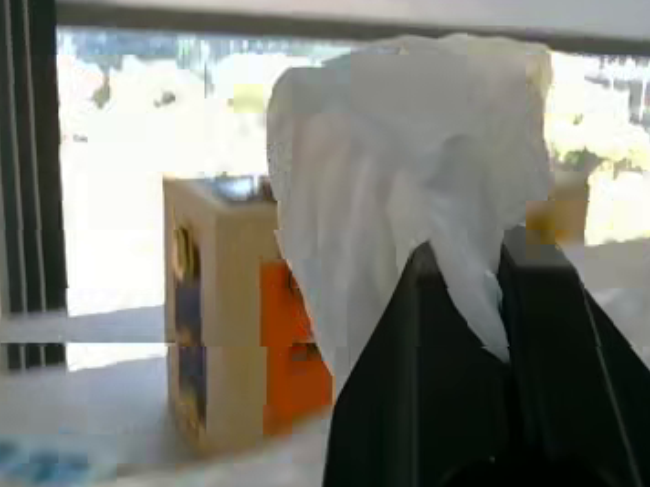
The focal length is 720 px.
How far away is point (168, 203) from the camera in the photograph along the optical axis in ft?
1.744

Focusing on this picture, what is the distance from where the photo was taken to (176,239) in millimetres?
522

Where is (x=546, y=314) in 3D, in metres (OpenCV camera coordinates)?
(0.022, 0.007, 0.069)

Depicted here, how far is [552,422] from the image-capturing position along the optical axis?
0.060 metres

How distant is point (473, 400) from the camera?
63 mm

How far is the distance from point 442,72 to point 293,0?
30.67 inches

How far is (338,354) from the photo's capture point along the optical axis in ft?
0.396

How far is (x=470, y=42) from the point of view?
0.418 ft

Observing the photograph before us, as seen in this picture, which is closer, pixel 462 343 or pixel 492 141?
pixel 462 343

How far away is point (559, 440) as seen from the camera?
5.9cm

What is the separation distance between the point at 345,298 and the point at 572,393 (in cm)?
5.9

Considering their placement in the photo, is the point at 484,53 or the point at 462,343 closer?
the point at 462,343

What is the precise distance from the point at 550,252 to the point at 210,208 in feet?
1.276

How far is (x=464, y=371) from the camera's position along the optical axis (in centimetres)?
6.5

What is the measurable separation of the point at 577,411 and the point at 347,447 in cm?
2.0

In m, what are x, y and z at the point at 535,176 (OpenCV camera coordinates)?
(0.030, -0.010, 0.101)

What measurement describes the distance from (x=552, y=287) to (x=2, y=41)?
2.728 ft

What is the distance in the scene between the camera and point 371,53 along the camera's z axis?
0.128 meters

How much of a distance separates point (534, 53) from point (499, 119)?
0.76 inches

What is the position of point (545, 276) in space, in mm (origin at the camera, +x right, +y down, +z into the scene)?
(23, 3, 73)
